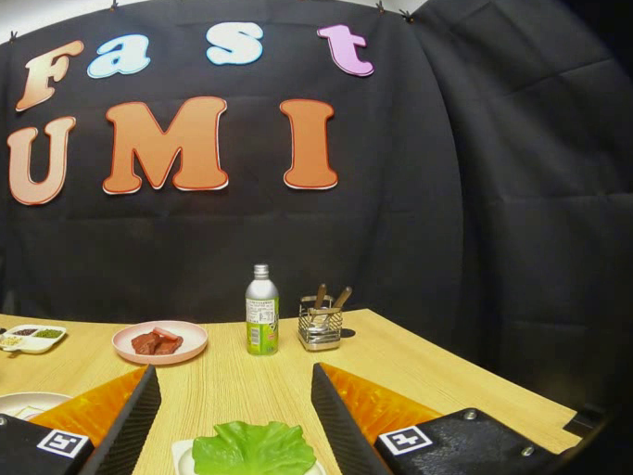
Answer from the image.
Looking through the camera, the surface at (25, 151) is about 64.2 centimetres away.
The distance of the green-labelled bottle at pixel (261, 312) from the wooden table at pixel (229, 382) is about 16.0 centimetres.
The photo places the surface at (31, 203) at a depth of 66.3 centimetres.
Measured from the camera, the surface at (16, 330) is 41.2 centimetres away.
